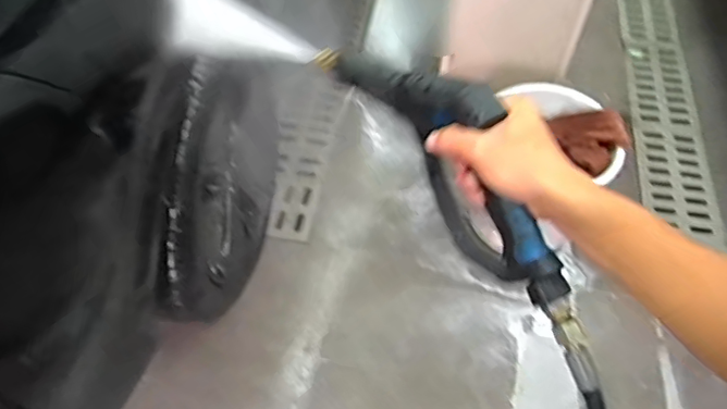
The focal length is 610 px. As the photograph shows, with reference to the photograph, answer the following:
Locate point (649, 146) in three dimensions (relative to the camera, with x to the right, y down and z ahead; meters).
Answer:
(1.146, -0.234, 2.435)

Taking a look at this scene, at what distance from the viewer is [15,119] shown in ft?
4.249

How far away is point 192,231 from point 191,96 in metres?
0.323

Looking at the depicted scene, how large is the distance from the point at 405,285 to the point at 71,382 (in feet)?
3.291

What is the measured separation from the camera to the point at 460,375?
182.5 centimetres

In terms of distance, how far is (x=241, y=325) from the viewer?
5.897ft

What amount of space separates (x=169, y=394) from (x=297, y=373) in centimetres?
35.5

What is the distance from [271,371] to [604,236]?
1.420 meters

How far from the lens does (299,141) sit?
7.779 feet

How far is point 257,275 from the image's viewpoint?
189.8 cm

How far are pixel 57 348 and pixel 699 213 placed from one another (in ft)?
6.906

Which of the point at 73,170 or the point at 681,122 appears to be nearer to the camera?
the point at 73,170

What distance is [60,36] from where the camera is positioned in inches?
33.36

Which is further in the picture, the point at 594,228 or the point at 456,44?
the point at 456,44

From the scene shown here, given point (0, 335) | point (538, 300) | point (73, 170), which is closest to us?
point (538, 300)

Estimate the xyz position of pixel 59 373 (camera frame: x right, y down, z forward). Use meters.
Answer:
(-0.684, 0.380, 1.365)

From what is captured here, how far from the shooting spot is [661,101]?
2648mm

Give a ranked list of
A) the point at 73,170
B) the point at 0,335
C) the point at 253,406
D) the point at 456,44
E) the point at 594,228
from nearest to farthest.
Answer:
the point at 594,228, the point at 0,335, the point at 73,170, the point at 253,406, the point at 456,44

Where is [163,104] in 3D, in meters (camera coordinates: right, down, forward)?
(-0.383, -0.191, 1.164)

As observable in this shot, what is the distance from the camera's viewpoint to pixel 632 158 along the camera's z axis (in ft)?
7.737

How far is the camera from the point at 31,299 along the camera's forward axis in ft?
4.341

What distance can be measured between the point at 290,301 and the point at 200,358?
1.013ft
